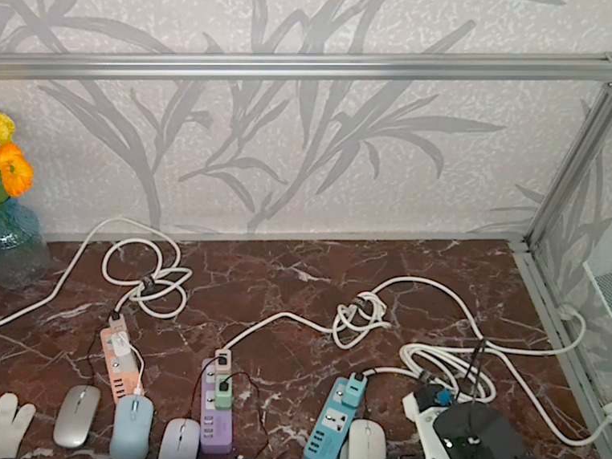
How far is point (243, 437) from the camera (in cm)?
95.1
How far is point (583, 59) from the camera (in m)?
0.96
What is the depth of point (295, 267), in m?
1.19
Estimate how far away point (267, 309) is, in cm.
112.0
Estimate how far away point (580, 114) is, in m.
1.06
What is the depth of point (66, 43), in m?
0.95
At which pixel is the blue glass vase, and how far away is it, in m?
(11, 245), 1.076 m
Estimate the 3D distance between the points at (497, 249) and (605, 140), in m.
0.28
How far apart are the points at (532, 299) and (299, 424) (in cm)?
54.6
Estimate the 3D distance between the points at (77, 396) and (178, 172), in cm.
47.1
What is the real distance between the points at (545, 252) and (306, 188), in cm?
53.1
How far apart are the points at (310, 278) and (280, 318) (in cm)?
11.9
